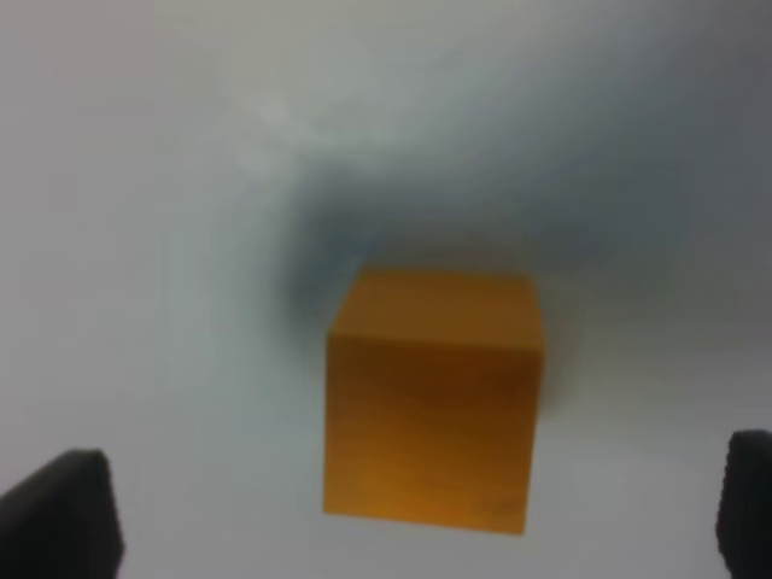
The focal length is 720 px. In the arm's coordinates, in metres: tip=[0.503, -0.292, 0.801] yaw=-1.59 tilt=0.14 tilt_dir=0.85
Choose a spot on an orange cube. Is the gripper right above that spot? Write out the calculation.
Orange cube: at (434, 399)
Going straight down, the gripper lands at: (418, 423)
Gap right in the picture ≈ 0.003 m
Gap up in the picture ≈ 0.005 m
Picture right, in the arm's axes = (cos(yaw), sin(yaw)) = (cos(-1.59), sin(-1.59)) = (-0.019, -1.000)
Picture up, in the arm's axes = (-sin(yaw), cos(yaw)) = (1.000, -0.019)
Move = gap right × picture right + gap up × picture up = 0.003 × (-0.019, -1.000) + 0.005 × (1.000, -0.019) = (0.005, -0.003) m
New position = tip + move = (0.503, -0.292) + (0.005, -0.003) = (0.508, -0.295) m
Distance to move = √(0.005² + (-0.003)²) = 0.006 m
Lined up (within 0.02 m)? 0.006 < 0.02, so yes
